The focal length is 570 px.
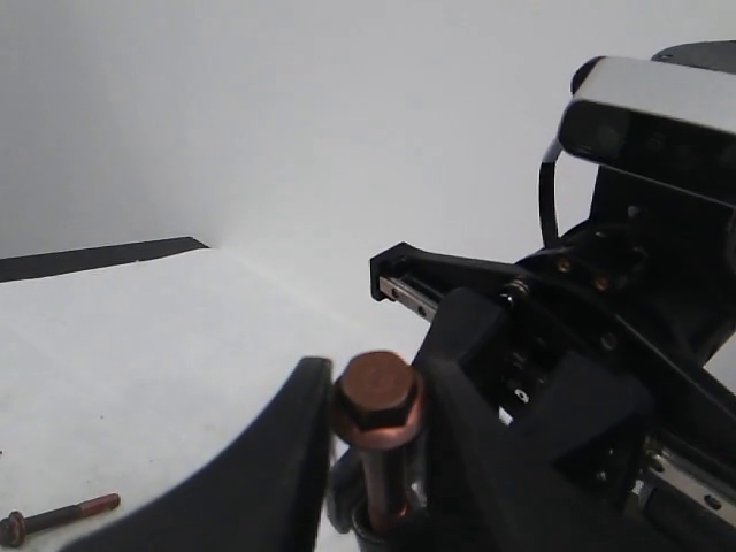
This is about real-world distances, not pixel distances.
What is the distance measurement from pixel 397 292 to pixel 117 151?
85.2 cm

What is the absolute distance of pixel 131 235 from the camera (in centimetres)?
97.1

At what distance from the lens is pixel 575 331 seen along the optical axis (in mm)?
167

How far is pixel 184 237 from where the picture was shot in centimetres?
88.2

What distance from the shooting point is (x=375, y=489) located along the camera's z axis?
0.398 ft

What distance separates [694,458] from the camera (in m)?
0.154

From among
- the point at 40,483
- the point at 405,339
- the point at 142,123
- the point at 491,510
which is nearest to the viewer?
the point at 491,510

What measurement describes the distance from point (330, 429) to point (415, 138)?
0.655 m

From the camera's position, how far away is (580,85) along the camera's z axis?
17.9 cm

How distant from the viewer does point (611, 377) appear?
14.7cm

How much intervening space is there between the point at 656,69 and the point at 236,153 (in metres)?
0.757

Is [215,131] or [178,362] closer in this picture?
[178,362]

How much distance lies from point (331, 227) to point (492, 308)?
2.147 ft

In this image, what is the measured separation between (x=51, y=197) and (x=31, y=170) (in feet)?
0.196

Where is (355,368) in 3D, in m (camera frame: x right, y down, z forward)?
(-0.003, 0.024, 0.115)

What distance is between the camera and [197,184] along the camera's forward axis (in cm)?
89.7

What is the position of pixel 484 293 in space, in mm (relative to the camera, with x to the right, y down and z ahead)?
(39, 14, 193)

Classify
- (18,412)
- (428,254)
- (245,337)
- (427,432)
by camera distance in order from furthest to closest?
(245,337), (18,412), (428,254), (427,432)

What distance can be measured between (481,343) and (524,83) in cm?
56.6

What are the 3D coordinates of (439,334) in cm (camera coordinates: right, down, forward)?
(2.1, 2.4, 16.8)

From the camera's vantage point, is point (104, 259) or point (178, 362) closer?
point (178, 362)

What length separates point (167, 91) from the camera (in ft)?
2.880
